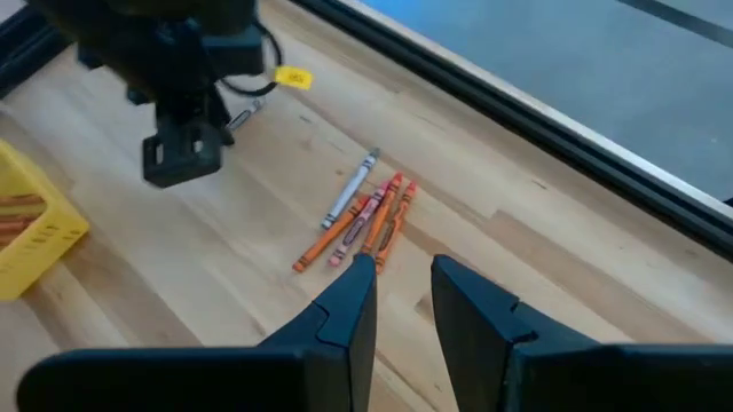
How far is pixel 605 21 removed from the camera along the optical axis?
4.751 ft

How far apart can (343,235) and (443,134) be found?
0.135 metres

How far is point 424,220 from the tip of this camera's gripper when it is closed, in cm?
22.0

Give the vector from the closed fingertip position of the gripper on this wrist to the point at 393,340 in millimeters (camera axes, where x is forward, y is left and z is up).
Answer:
(186, -5, -88)

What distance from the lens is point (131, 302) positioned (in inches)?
12.88

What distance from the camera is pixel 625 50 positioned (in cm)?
139.2

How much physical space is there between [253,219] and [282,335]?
0.299m

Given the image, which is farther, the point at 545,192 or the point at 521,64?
the point at 521,64

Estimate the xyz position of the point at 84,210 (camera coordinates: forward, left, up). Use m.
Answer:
(0.365, 0.289, -0.004)

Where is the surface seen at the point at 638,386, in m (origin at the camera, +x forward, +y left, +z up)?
(0.035, -0.025, -0.017)

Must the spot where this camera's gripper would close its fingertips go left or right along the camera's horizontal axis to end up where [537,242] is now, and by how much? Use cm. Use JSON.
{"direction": "right", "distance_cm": 12.6}

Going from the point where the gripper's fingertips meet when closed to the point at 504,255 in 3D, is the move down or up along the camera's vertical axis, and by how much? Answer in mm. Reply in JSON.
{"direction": "down", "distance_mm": 23}

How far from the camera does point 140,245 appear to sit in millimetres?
346

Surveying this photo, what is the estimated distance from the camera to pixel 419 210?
0.330m

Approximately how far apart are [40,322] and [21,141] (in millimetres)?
211

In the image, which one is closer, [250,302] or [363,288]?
[363,288]

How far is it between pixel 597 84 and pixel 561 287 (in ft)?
4.441

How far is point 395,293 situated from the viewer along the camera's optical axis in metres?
0.307

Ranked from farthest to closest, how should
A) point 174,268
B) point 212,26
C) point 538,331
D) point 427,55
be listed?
point 427,55 > point 174,268 > point 212,26 > point 538,331

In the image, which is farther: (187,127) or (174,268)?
(174,268)

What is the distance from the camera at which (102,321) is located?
1.063ft

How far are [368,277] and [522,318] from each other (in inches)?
1.35

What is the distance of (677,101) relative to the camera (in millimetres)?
1295

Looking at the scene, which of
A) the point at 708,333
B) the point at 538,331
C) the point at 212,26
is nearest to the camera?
the point at 538,331

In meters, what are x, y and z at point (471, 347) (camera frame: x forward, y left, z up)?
(0.074, -0.020, -0.028)

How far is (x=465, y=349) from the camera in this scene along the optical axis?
0.077 meters

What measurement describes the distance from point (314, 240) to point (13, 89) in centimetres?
42.0
